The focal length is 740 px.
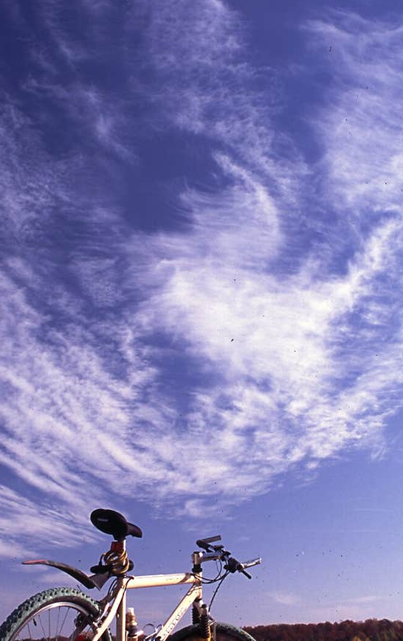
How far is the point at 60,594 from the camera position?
4.52m

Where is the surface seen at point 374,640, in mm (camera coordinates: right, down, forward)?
(3933, 7321, 16206)

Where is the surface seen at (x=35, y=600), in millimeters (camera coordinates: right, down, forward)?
(-1012, 1712, 4350)

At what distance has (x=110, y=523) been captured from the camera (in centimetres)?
523

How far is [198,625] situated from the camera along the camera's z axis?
6010 mm

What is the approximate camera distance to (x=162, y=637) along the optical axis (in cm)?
569

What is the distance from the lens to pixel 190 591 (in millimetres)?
6149

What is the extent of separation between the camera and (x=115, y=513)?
5.22 meters

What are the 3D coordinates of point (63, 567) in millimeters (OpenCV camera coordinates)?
(-922, 1661, 4786)

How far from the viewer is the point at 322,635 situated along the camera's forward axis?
16787 millimetres

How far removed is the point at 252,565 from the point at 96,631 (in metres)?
2.13

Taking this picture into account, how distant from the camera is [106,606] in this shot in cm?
491

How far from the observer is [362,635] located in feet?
54.4
